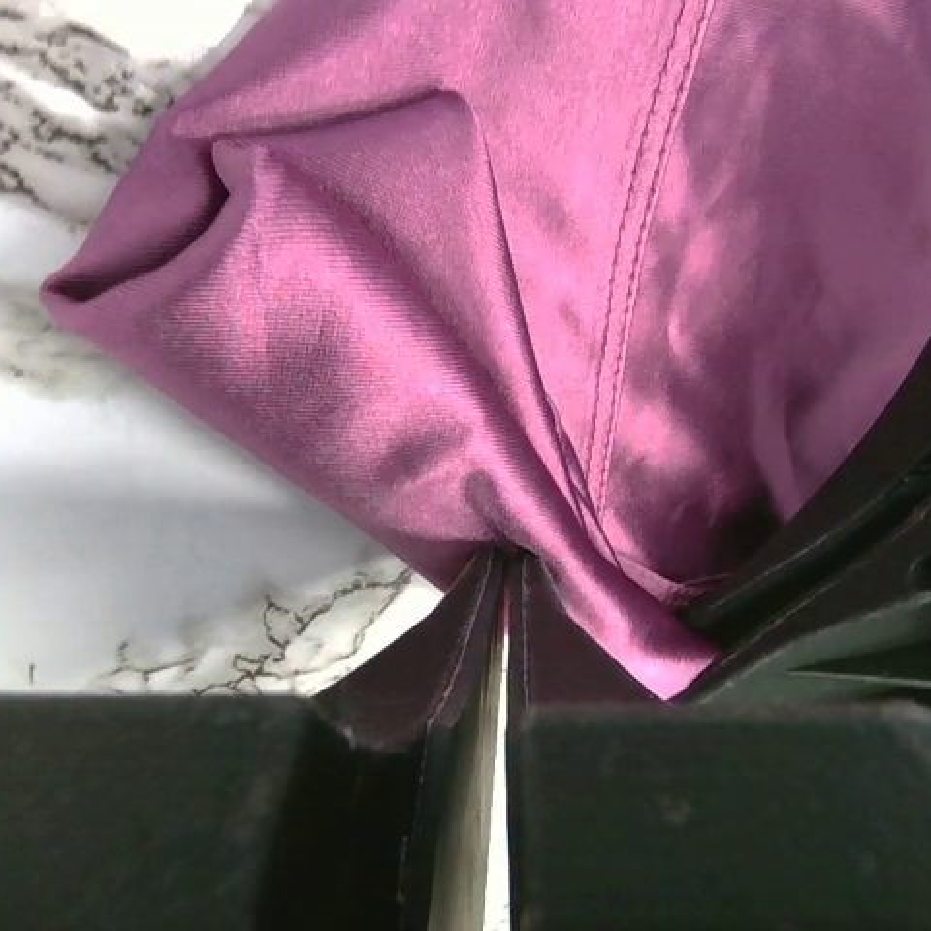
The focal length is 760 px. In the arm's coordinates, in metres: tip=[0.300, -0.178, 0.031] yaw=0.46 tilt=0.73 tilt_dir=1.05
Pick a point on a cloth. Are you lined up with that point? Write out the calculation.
Cloth: pixel (563, 280)
Where the gripper would land if lowered straight down: (462, 532)
Error right in the image: about 0.025 m
Error up in the image: about 0.050 m
Image right, in the arm's axes = (cos(yaw), sin(yaw)) = (cos(0.46), sin(0.46)) = (0.896, 0.444)
Image up, in the arm's axes = (-sin(yaw), cos(yaw)) = (-0.444, 0.896)
Move = error right * image right + error up * image up = 0.025 * (0.896, 0.444) + 0.050 * (-0.444, 0.896) = (0.000, 0.056) m
New position = tip + move = (0.300, -0.178) + (0.000, 0.056) = (0.300, -0.122) m
Length of the move = sqrt(0.000^2 + 0.056^2) = 0.056 m
Lined up (within 0.02 m)? 0.056 >= 0.02, so no
